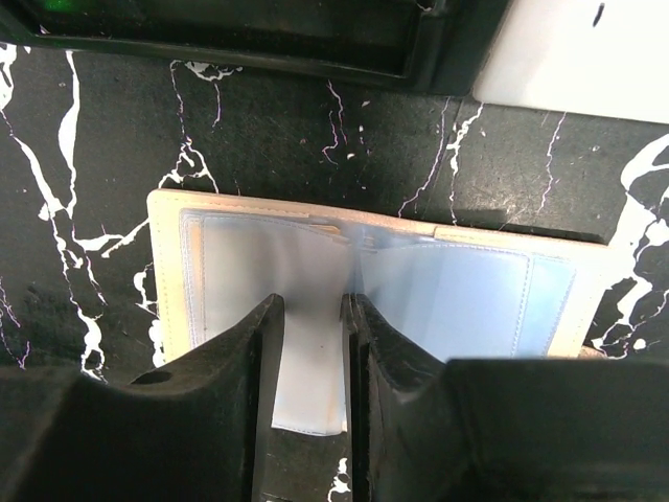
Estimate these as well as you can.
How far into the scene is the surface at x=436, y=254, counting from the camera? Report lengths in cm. 14.1 cm.
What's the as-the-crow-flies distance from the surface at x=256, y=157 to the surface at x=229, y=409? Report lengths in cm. 9.2 cm.
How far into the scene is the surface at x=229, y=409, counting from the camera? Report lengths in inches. 2.7 in.
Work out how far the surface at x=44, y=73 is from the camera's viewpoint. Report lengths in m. 0.138 m.
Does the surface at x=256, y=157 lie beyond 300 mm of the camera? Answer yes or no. No.
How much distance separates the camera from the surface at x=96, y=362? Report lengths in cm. 19.5 cm.
